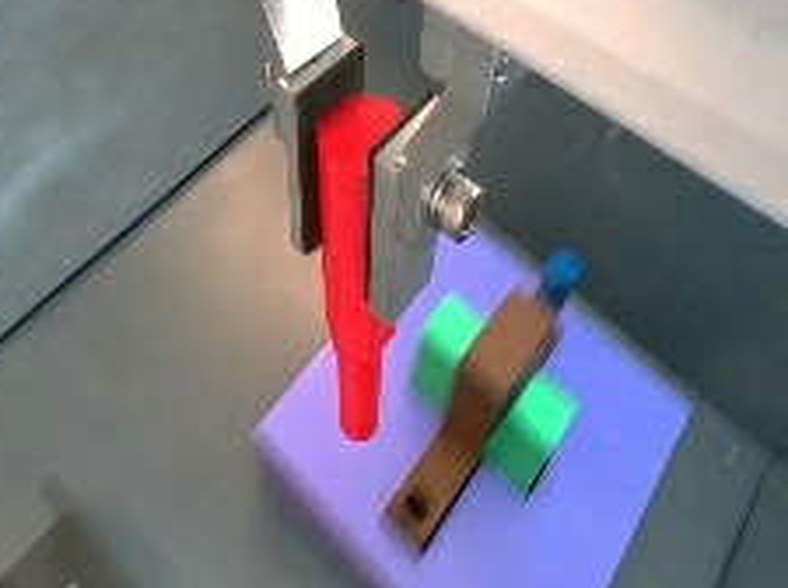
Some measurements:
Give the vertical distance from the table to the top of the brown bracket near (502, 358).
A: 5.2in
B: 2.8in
A: 5.2in
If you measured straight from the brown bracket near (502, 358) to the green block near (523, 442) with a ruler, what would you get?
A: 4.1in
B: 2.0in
B: 2.0in
